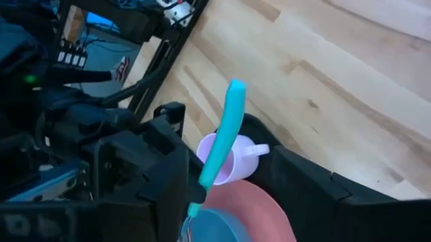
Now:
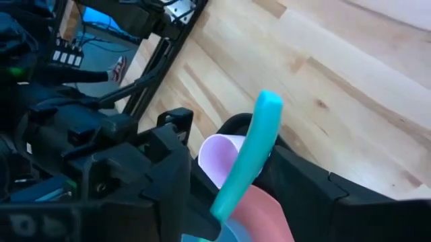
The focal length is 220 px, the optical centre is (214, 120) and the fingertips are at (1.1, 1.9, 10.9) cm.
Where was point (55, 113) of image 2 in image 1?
[66, 111]
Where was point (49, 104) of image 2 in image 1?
[61, 104]
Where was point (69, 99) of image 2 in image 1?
[76, 99]
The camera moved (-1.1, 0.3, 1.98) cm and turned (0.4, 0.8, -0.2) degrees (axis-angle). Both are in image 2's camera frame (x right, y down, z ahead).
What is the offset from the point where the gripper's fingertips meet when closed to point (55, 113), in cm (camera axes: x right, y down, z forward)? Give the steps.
In image 1: (66, 111)
Lens distortion: small
With the camera's turn undone = (66, 111) rotated by (-0.4, -0.8, 0.2) degrees = (62, 112)
Parallax in x = 62 − 55 = 7 px, too small to triangulate
Depth by eye ≈ 15.6 cm
Right of the camera = (x − centre x) × depth ÷ focal length = (55 − 214) × 15.6 ÷ 220 = -11.3 cm
Down from the camera = (y − centre y) × depth ÷ focal length = (113 − 120) × 15.6 ÷ 220 = -0.5 cm
Offset = (right, down, depth) − fingertips = (-11.3, -0.5, 15.6) − (1.1, 1.9, 10.9) = (-12.4, -2.4, 4.7) cm
Between the fingers? no
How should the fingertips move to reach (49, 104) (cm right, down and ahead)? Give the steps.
In image 1: (61, 104)
Lens distortion: small
With the camera's turn undone = (61, 104) rotated by (-0.4, -0.8, 0.2) degrees = (57, 105)
Parallax in x = 57 − 49 = 8 px, too small to triangulate
Depth by eye ≈ 16.0 cm
Right of the camera ≈ -12.2 cm
Down from the camera ≈ -1.2 cm
Offset = (right, down, depth) − fingertips = (-12.2, -1.2, 16.0) − (1.1, 1.9, 10.9) = (-13.3, -3.1, 5.1) cm
Between the fingers? no
